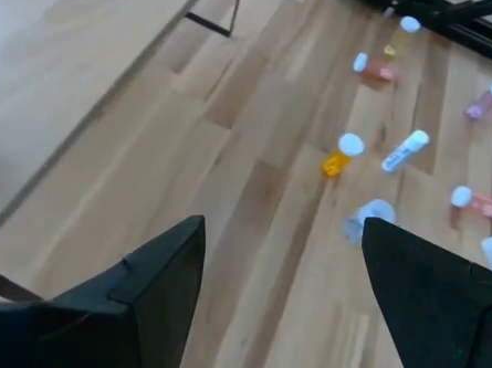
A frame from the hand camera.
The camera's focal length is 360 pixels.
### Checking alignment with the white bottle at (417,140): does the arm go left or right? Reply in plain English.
Relative to the end effector, the white bottle at (417,140) falls on the right.

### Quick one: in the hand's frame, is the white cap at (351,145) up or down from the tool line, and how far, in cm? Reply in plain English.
The up/down offset of the white cap at (351,145) from the tool axis, in gripper coordinates, is 5.0 centimetres down.

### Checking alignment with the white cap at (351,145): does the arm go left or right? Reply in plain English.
Relative to the end effector, the white cap at (351,145) falls on the right.

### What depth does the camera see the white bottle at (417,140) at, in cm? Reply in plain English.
The camera depth at the white bottle at (417,140) is 40.4 centimetres.

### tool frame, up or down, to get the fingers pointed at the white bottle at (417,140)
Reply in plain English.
In the tool frame, pointing straight at the white bottle at (417,140) requires the gripper to move down.

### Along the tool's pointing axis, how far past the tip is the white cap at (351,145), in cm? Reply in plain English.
The remaining forward travel before the fingers are even with the white cap at (351,145) is 28.0 centimetres.

